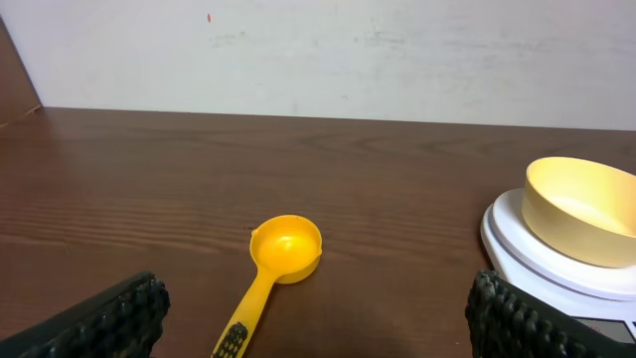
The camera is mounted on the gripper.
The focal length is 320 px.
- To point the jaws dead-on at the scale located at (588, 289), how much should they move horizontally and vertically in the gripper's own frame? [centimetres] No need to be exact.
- 22 centimetres right; 12 centimetres down
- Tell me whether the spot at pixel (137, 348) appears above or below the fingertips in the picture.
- below
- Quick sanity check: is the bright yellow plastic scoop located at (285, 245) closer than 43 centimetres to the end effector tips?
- yes
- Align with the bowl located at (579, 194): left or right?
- right
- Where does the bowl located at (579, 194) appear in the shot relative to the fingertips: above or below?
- above
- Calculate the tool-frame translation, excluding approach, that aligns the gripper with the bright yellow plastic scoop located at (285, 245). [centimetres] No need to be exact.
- 3 centimetres left; 12 centimetres down
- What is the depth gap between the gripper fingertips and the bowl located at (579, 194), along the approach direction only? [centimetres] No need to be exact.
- 21 centimetres
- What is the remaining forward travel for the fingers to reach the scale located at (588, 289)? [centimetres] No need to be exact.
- 12 centimetres
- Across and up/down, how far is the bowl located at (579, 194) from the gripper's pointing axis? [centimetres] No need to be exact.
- 26 centimetres right; 8 centimetres down
